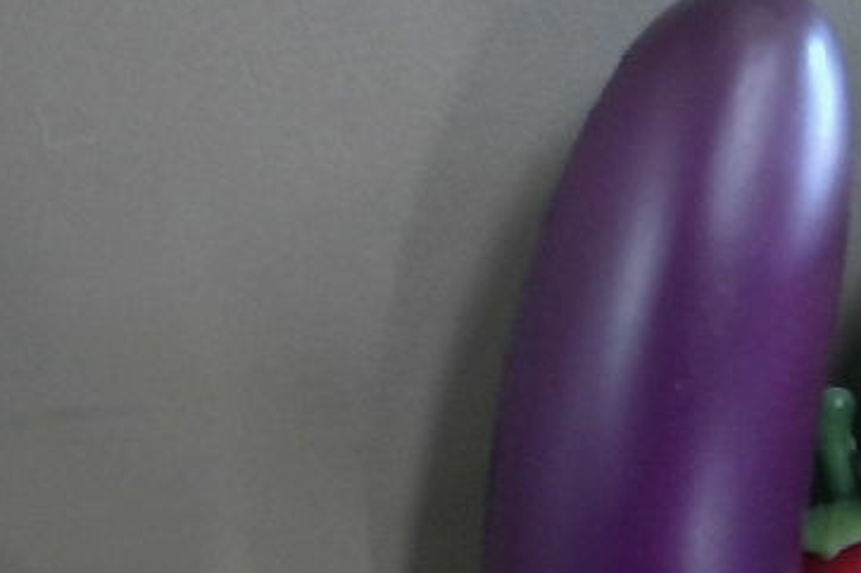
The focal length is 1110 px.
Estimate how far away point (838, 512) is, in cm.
15.8
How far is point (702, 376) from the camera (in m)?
0.135
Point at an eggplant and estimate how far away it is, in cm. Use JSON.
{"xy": [671, 341], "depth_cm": 13.5}
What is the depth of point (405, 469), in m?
0.169
